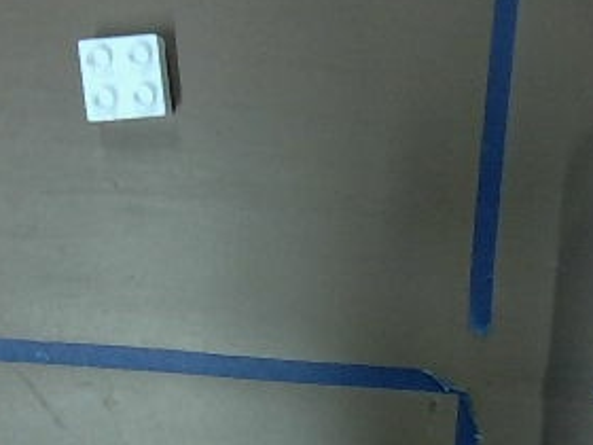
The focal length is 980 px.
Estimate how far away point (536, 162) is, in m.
0.42
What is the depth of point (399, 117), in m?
0.42
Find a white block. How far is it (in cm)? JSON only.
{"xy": [123, 68], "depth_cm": 40.3}
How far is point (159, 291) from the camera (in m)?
0.43
